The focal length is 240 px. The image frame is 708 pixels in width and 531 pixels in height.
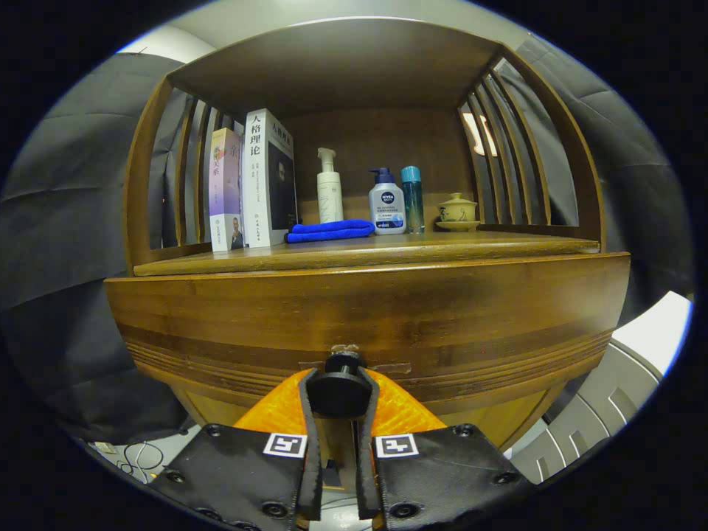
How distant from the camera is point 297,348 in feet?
0.55

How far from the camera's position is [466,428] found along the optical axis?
0.207ft

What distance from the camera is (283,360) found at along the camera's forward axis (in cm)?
16.7

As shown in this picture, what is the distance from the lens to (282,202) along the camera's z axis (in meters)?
0.39

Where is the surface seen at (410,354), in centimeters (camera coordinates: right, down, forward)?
(4.2, 7.3, 16.1)

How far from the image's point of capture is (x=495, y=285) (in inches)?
5.84

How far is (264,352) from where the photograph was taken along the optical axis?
0.554ft

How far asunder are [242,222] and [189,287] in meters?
0.23

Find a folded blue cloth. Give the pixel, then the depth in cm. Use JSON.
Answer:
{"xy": [330, 228], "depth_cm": 36.9}

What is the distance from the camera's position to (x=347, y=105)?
1.499 feet

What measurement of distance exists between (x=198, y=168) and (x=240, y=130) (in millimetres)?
244

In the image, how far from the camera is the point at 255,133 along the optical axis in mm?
305

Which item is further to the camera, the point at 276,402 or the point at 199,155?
the point at 199,155

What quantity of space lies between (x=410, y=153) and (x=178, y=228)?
1.632ft

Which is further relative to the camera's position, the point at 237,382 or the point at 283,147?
the point at 283,147

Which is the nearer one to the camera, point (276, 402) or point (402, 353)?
point (276, 402)

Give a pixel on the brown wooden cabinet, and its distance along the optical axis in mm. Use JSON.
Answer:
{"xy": [368, 310], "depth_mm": 160}

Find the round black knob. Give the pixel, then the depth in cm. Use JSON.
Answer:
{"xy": [338, 393], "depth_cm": 11.7}

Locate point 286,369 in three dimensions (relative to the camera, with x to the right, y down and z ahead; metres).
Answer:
(-0.052, 0.093, 0.167)

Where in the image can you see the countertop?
(375,251)

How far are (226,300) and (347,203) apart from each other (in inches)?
16.05
